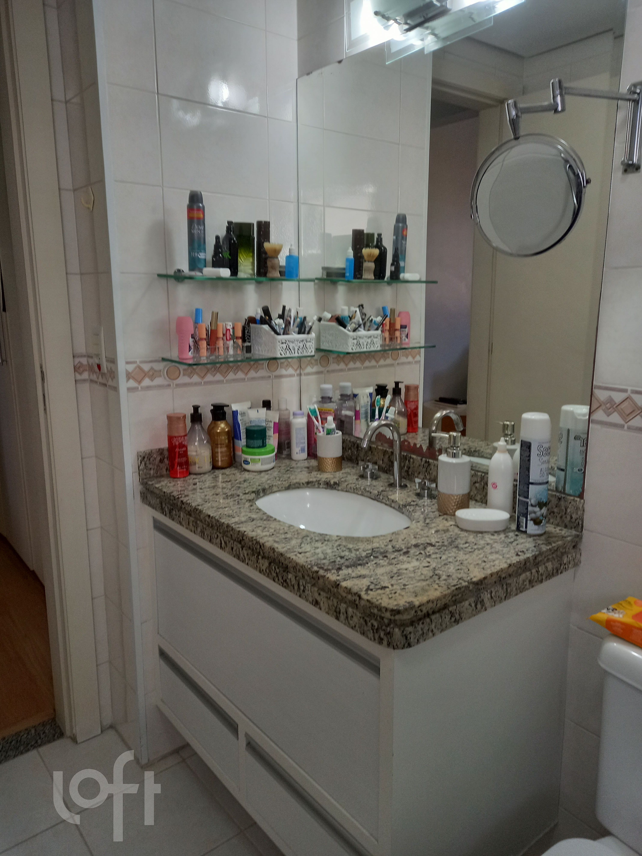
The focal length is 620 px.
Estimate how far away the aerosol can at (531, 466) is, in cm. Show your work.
Edges: (537, 412), (530, 534)
Actual span ≈ 23.2 cm
Span in pixels = √((537 − 530)² + (534 − 412)²) = 122 px
Depth = focal length × actual span ÷ span in pixels = 620 × 23.2 ÷ 122 = 117.9 cm
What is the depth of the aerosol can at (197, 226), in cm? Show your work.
Edges: (195, 190), (197, 271)
Actual span ≈ 19.2 cm
Span in pixels = √((197 − 195)² + (271 − 190)²) = 81 px
Depth = focal length × actual span ÷ span in pixels = 620 × 19.2 ÷ 81 = 147.0 cm
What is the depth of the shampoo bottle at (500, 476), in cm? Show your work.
Edges: (502, 437), (500, 509)
Actual span ≈ 14.7 cm
Span in pixels = √((502 − 500)² + (509 − 437)²) = 72 px
Depth = focal length × actual span ÷ span in pixels = 620 × 14.7 ÷ 72 = 126.6 cm
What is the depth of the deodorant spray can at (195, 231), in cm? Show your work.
Edges: (195, 190), (197, 270)
Actual span ≈ 19.2 cm
Span in pixels = √((197 − 195)² + (270 − 190)²) = 80 px
Depth = focal length × actual span ÷ span in pixels = 620 × 19.2 ÷ 80 = 148.8 cm
